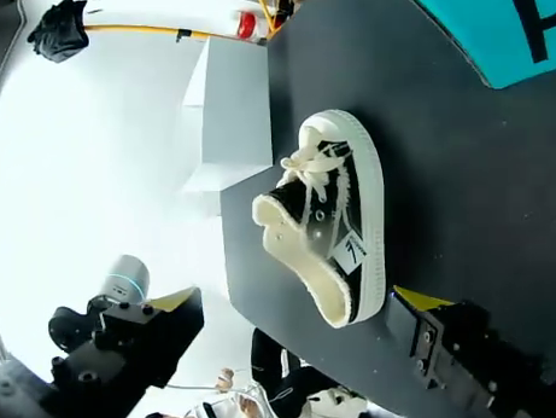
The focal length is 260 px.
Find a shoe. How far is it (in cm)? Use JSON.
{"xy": [332, 224], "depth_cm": 24.5}
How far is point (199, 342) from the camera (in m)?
1.42
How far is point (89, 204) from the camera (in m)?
1.15
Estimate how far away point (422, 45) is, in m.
0.21
